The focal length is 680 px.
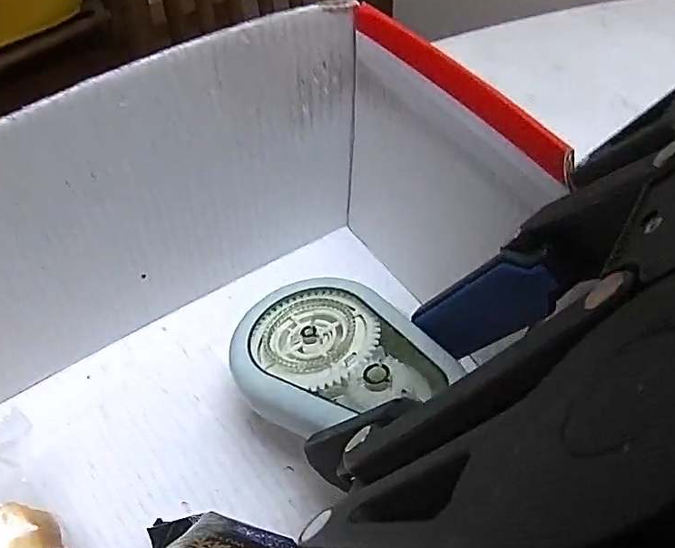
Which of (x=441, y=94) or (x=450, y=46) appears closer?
(x=441, y=94)

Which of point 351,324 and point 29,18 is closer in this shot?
point 351,324

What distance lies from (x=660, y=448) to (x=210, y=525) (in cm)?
10.7

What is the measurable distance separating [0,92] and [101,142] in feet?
5.332

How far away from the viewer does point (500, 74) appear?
397mm

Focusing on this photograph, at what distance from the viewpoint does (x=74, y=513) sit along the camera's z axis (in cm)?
20.3

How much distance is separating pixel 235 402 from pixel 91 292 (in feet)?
0.211

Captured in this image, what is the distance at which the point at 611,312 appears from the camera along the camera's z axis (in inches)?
3.35

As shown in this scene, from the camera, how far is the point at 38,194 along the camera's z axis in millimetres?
187

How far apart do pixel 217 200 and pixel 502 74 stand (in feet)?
0.782

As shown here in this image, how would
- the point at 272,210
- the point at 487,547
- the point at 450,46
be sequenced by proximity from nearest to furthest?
1. the point at 487,547
2. the point at 272,210
3. the point at 450,46

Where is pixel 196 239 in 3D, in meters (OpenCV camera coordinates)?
(-0.051, -0.013, 0.243)

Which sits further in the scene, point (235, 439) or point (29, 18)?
point (29, 18)

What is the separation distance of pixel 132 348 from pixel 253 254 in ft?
0.198

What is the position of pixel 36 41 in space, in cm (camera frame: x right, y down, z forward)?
(-72.1, -62.4, 154.0)

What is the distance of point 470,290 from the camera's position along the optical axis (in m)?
0.174

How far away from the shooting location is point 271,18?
204 millimetres

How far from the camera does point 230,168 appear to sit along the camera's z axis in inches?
9.11

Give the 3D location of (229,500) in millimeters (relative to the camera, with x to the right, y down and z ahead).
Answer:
(-34, 74, 212)

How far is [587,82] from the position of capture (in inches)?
16.01

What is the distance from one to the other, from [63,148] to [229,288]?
101 millimetres

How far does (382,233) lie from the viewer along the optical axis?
0.894ft

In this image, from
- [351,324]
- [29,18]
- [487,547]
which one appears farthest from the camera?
[29,18]
